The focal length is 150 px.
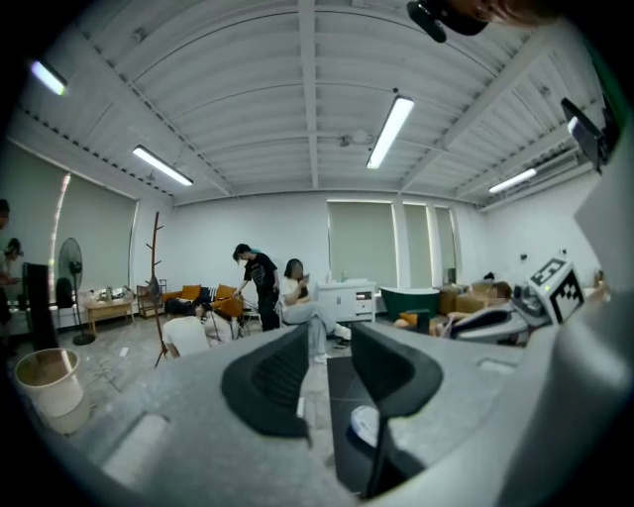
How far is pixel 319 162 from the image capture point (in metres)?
2.317

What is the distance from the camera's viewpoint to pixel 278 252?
2916 millimetres

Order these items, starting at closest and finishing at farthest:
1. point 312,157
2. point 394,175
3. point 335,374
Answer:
1. point 335,374
2. point 312,157
3. point 394,175

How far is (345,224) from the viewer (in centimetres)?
308.5

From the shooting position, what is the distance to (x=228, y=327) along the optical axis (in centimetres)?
135.5

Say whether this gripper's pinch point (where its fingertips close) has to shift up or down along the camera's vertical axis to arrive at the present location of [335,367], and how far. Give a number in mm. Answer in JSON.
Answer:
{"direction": "down", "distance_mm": 374}

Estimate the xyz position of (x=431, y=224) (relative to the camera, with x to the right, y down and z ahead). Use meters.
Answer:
(2.572, -0.636, 3.157)

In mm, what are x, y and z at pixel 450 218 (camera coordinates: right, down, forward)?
(3391, -874, 3319)

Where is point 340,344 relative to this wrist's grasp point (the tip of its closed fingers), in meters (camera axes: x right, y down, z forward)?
(0.194, 1.202, 1.693)

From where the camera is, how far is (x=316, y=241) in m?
2.990

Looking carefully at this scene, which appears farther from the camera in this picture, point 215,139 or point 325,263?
point 325,263

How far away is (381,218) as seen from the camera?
3.150m

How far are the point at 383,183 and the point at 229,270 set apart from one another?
3.719 metres

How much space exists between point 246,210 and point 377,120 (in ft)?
9.481

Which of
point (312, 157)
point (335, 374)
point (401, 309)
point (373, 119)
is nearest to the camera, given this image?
point (335, 374)

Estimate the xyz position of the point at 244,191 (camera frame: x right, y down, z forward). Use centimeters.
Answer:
(-169.3, -123.5, 278.8)

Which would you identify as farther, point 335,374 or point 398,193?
point 398,193

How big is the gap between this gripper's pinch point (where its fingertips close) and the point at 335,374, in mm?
487

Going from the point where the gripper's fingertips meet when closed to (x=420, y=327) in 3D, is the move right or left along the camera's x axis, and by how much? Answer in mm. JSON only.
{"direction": "right", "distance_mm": 375}

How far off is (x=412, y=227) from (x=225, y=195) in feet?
13.961

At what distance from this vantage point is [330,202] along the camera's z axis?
3.110m

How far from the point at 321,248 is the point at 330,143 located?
1.868 metres

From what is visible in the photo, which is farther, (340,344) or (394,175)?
(394,175)

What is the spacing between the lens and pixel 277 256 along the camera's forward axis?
114.37 inches

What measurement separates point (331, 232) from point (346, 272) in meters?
0.886

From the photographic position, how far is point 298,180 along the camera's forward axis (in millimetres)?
2841

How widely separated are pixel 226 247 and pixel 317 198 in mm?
2209
